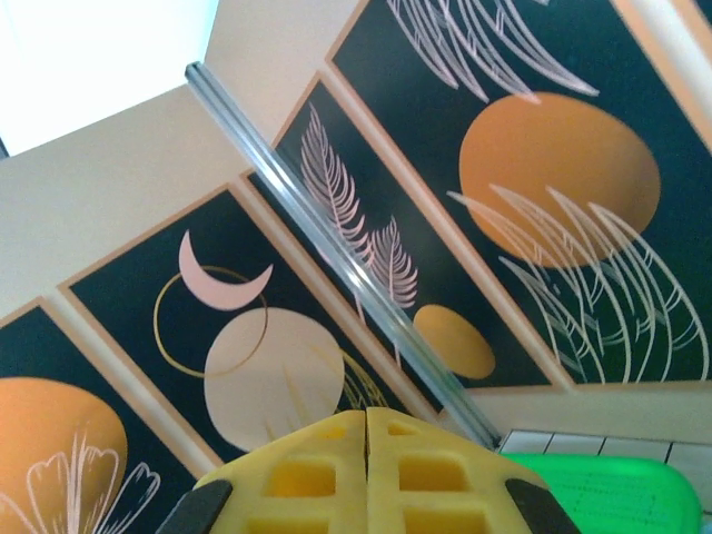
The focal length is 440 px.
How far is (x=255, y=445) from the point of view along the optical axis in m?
0.727

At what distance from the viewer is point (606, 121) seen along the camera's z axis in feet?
1.416

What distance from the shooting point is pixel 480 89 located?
49.8 cm

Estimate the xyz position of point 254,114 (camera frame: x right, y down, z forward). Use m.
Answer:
(-0.187, -0.291, 0.809)

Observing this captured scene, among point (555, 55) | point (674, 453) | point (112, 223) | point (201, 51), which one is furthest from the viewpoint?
point (201, 51)

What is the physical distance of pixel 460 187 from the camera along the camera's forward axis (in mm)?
601

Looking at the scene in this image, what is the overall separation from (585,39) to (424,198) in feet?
0.977

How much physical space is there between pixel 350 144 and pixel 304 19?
184 millimetres

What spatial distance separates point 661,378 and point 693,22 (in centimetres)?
42.4

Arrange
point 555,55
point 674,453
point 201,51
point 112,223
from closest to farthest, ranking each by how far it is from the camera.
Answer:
1. point 555,55
2. point 674,453
3. point 112,223
4. point 201,51

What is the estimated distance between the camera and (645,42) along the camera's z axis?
375 mm

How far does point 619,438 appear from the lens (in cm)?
68.4

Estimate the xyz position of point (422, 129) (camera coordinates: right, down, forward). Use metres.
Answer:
(0.089, -0.190, 0.586)

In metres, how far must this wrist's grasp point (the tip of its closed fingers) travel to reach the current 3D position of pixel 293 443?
0.022

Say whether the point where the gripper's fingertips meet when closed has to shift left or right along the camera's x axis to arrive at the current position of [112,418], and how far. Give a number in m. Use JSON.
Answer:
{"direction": "left", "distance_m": 0.360}

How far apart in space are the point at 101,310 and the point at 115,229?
0.132m

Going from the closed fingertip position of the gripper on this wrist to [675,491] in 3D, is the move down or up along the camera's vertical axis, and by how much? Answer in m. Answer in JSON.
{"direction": "down", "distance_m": 0.201}

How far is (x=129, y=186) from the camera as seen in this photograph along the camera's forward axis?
0.728 meters

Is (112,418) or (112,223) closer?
(112,418)

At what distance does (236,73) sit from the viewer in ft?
2.542

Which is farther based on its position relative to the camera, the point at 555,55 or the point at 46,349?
the point at 46,349

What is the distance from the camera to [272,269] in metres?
0.815

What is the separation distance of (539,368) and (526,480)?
718 mm

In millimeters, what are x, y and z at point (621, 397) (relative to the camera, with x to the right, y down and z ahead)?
(387, 184, 634)

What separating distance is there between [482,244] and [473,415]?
0.438m

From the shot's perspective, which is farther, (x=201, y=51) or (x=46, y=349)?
(x=201, y=51)

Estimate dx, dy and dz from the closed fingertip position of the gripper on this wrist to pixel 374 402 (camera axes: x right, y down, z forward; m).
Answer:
(0.034, 0.217, 0.753)
